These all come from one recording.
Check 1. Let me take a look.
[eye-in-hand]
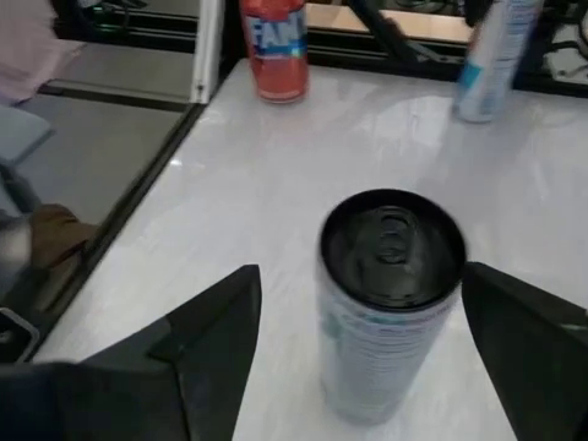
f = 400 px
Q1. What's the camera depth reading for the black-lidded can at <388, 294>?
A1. About 12.9 centimeters.

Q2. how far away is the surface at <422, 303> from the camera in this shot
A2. Roughly 12.6 centimeters from the viewpoint.

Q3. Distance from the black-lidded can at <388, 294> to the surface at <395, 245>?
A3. ~1.9 centimeters

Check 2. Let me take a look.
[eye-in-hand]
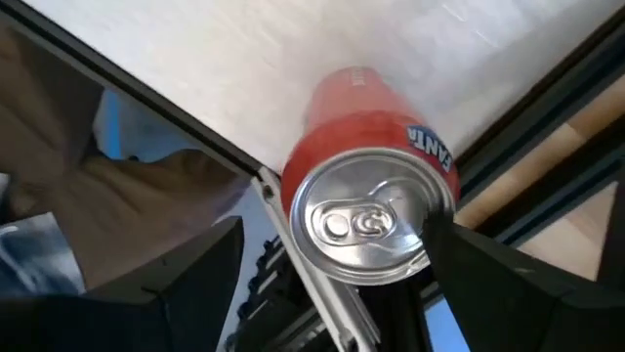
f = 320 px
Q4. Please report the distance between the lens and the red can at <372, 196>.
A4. The camera is 10.0 centimeters from the red can at <372, 196>.

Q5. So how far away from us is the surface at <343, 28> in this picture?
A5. I'd estimate 18.9 centimeters.

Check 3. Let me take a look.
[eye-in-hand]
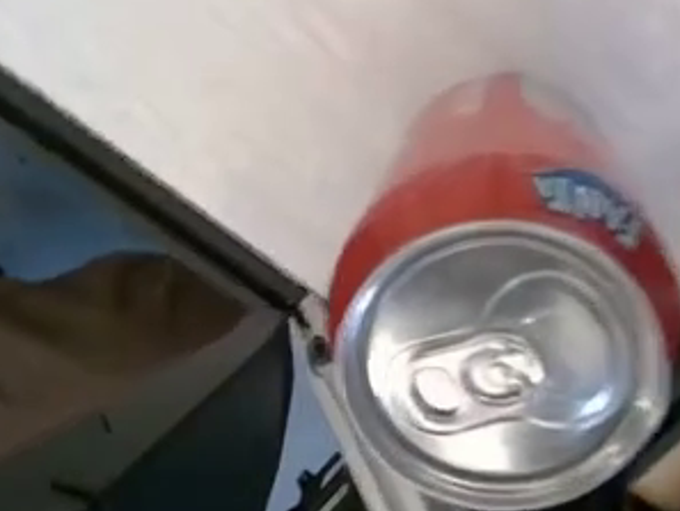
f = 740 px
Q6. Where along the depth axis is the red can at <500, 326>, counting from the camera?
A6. About 12.4 centimeters from the camera.

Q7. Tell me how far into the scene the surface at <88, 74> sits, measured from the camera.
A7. 26.3 centimeters or so.

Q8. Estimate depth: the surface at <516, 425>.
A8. Roughly 12.9 centimeters from the viewpoint.

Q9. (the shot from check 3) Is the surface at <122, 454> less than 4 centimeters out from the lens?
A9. No.

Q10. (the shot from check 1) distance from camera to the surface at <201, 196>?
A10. Roughly 38.3 centimeters.

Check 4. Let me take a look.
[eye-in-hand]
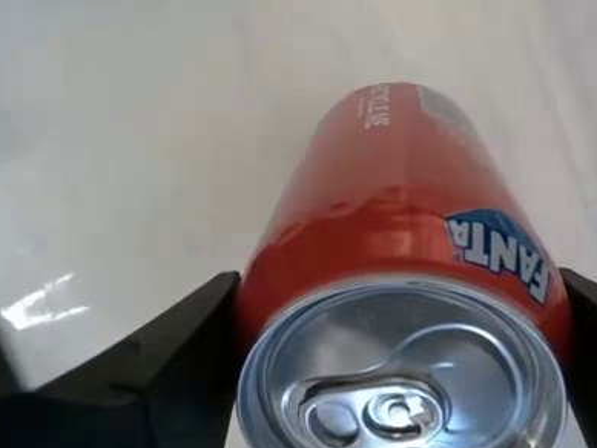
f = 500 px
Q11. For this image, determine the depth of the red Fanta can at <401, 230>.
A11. That's 6.9 centimeters.

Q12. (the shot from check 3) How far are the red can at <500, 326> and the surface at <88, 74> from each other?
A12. Roughly 19.2 centimeters in a straight line.

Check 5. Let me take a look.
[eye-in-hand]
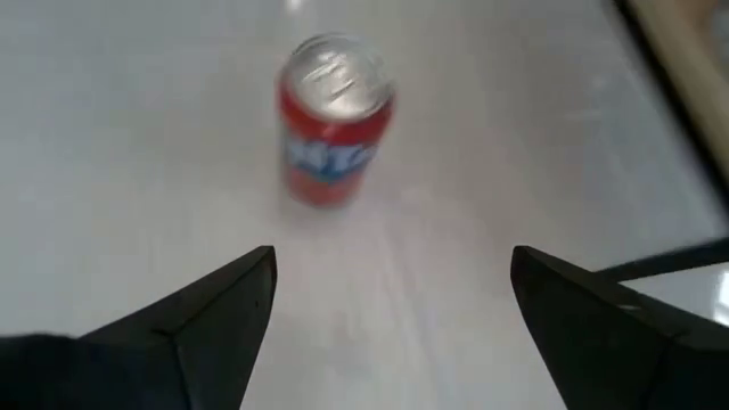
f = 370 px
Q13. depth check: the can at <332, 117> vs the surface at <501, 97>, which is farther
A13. I think the surface at <501, 97>.

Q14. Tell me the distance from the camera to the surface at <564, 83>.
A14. The depth is 38.5 centimeters.

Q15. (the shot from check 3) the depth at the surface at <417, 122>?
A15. Estimated at 23.1 centimeters.

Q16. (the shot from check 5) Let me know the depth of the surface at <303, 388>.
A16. Roughly 25.0 centimeters.

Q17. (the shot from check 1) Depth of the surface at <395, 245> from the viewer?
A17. Roughly 14.0 centimeters.

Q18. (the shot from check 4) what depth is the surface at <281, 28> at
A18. It's roughly 22.4 centimeters from the lens.

